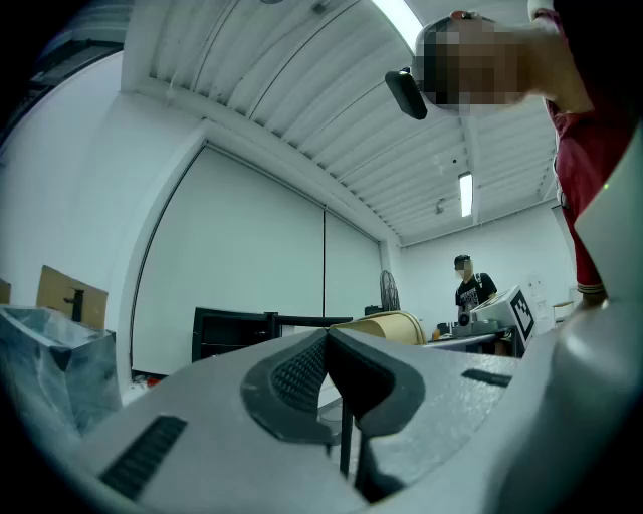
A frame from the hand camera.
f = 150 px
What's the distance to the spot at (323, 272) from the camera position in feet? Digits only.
6.4

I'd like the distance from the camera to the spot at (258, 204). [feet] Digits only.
5.0

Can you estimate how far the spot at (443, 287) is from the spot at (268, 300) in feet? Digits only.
12.0

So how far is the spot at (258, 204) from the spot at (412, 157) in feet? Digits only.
6.9

